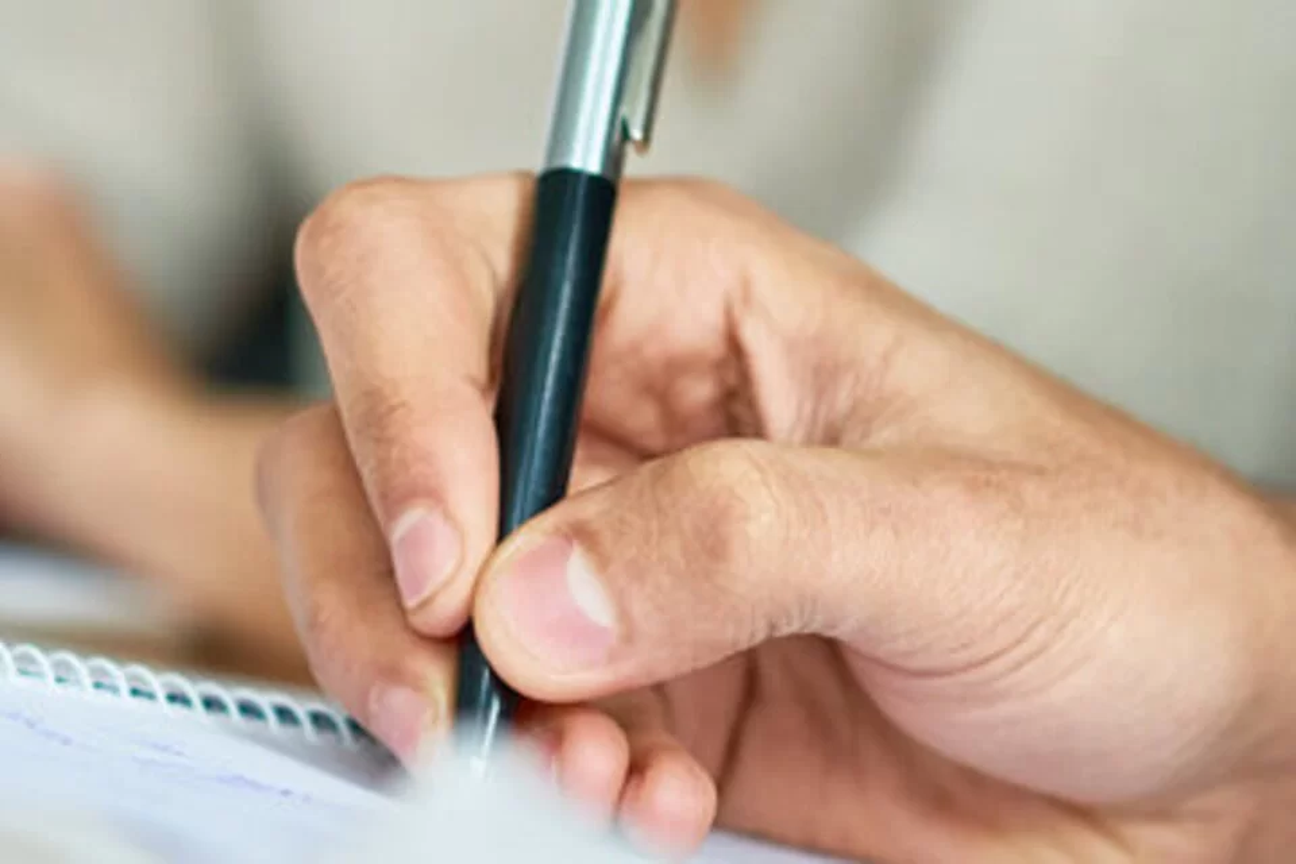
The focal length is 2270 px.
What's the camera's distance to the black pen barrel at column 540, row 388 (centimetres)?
23.3cm, roughly.

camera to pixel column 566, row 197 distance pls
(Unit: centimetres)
It's about 24.3cm away.

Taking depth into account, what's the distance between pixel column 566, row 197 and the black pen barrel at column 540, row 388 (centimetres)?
They're about 2.3cm apart.

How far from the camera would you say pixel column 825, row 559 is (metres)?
0.224m or so.

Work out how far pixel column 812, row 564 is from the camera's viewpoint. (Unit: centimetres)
Depth: 22.3cm.

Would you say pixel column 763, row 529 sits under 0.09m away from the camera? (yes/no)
No

